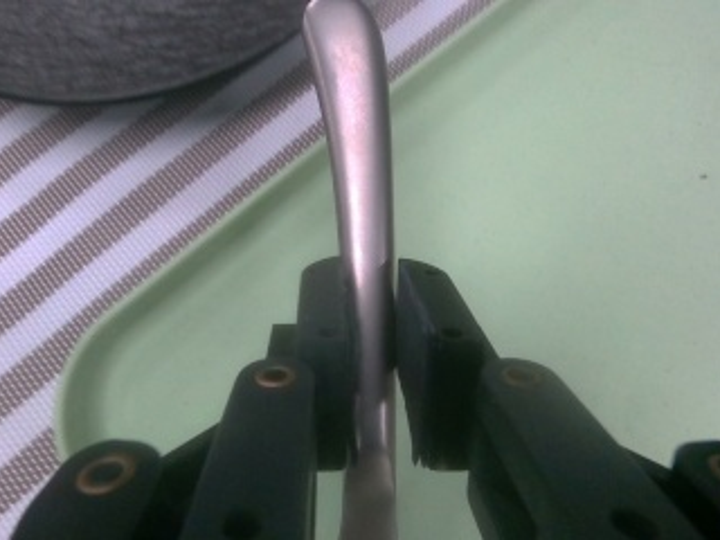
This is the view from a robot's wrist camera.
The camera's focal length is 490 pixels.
the point at (122, 176) camera depth	16.4 cm.
estimated 3D distance, the point at (30, 136) to the point at (104, 100)	4.2 cm.
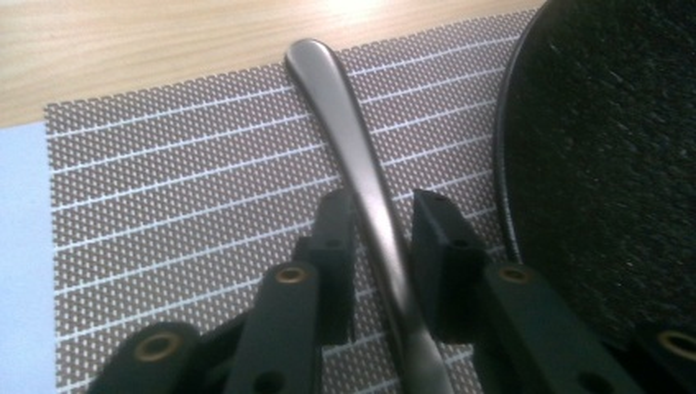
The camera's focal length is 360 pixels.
the point at (189, 179) camera depth	11.3 cm.
estimated 3D distance, the point at (467, 109) to the point at (558, 343)	9.5 cm.
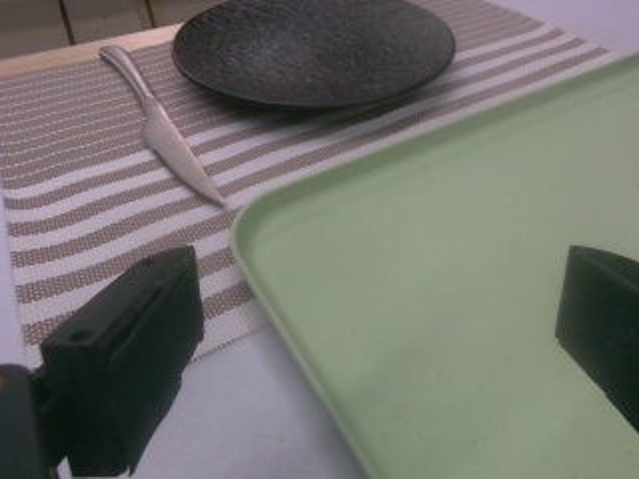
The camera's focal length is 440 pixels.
the point at (500, 198) camera depth	22.9 cm.
estimated 3D distance, the point at (460, 82) to the point at (628, 246)	16.9 cm.
